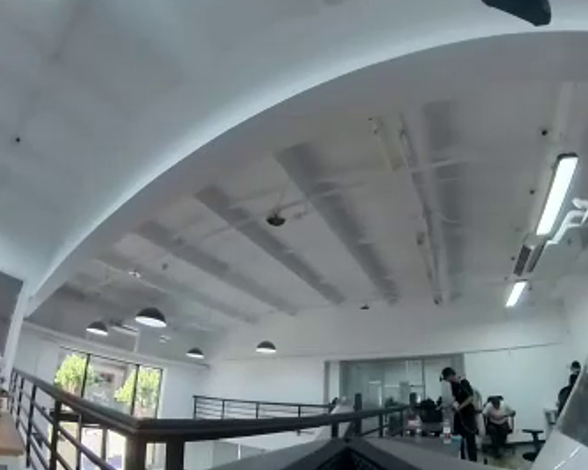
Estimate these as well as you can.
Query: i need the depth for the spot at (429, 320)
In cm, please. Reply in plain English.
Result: The camera is separated from the spot at (429, 320) by 519.6 centimeters.
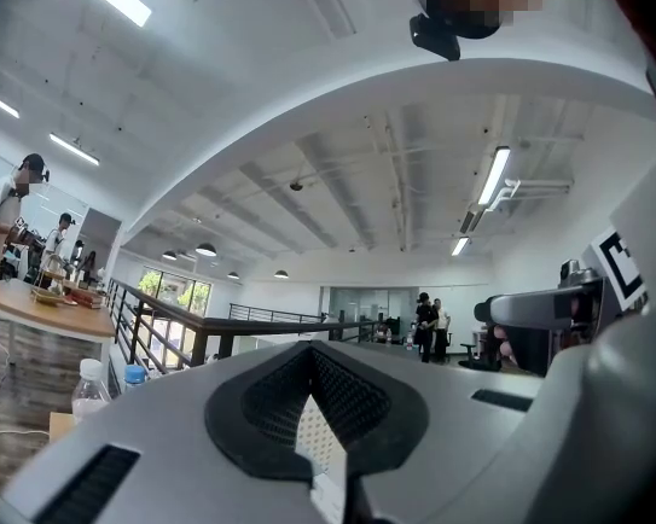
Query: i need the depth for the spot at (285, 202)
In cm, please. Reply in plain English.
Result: The camera is separated from the spot at (285, 202) by 417.5 centimeters.
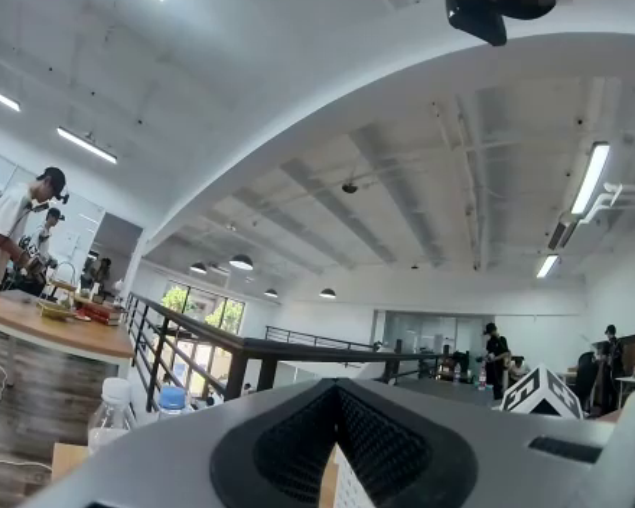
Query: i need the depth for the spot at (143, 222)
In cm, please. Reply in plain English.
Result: The camera is separated from the spot at (143, 222) by 398.4 centimeters.
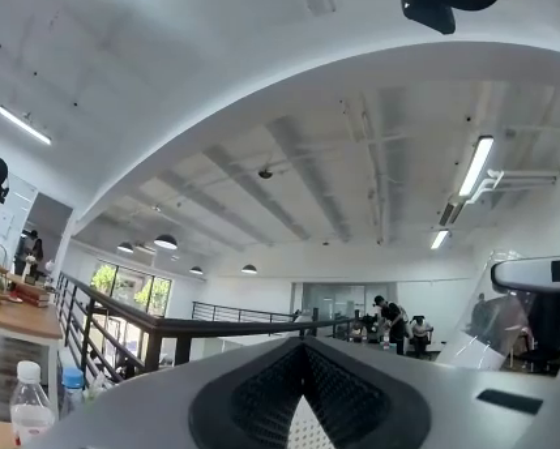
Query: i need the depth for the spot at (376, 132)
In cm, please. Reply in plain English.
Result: The camera is separated from the spot at (376, 132) by 235.2 centimeters.
